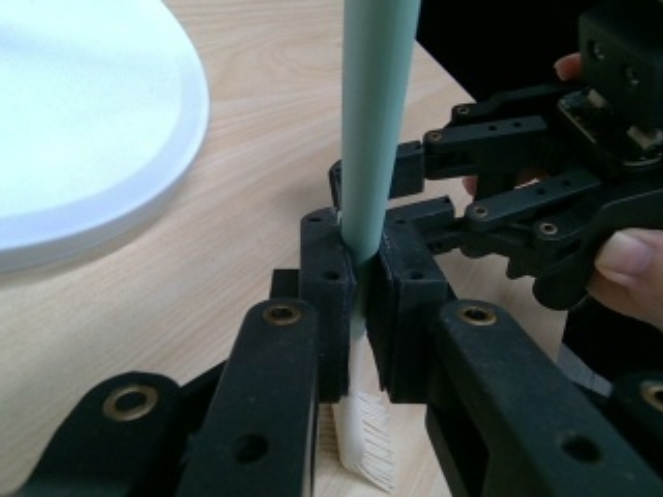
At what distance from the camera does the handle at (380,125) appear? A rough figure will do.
0.07 metres

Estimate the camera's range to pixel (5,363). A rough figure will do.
0.12 metres

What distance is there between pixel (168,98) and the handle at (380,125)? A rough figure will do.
0.16 metres

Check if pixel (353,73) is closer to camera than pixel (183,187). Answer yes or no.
Yes

